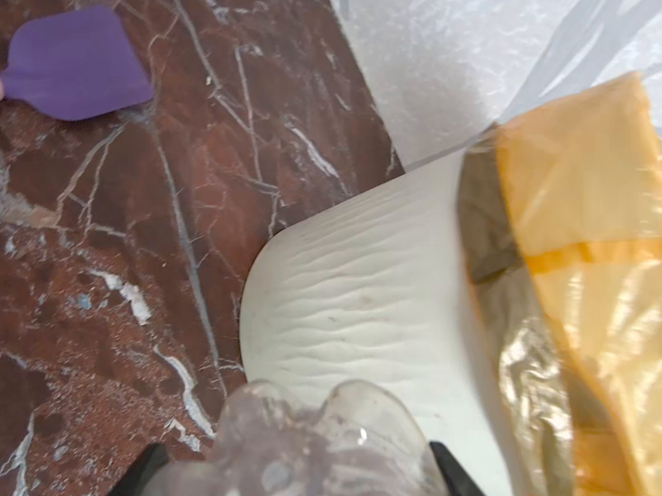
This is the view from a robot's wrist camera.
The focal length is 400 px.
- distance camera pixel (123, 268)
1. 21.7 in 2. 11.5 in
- 2.
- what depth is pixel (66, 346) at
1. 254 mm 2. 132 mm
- 1.
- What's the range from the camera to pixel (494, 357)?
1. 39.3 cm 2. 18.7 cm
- 2.
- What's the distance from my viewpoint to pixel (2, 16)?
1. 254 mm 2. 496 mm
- 1.
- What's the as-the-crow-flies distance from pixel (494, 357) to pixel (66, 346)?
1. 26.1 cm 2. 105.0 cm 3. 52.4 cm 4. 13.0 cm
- 1.
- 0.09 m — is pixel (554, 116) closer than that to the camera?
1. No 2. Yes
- 1.
